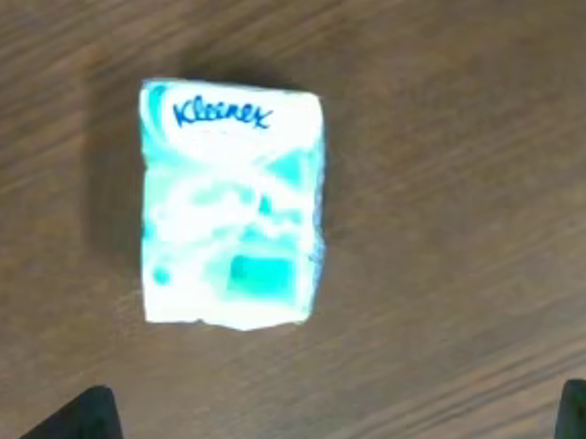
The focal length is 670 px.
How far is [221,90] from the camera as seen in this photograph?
0.637 feet

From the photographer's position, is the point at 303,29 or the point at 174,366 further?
the point at 174,366

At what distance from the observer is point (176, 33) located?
22.2 centimetres

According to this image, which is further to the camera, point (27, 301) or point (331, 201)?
point (27, 301)

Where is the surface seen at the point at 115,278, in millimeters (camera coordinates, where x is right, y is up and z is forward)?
(-62, -21, 242)

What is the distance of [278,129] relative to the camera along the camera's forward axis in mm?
192

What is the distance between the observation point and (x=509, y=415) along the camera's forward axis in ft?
0.768

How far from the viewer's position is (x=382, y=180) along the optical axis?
22.3cm

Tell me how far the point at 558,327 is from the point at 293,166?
110mm

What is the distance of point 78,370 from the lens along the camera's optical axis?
25.1 centimetres

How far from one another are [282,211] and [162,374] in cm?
8.8

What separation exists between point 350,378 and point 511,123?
10.5cm

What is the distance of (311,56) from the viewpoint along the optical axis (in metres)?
0.218

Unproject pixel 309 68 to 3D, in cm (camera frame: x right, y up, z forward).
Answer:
(0.6, 5.0, 21.9)

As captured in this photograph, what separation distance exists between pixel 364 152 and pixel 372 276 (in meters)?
0.043

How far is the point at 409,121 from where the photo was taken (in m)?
0.218

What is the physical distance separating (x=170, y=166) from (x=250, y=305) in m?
0.048

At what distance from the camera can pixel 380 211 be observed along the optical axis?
22.6cm

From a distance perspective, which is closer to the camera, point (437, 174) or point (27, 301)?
point (437, 174)

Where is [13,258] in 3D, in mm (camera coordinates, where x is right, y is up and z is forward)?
(-99, -14, 246)
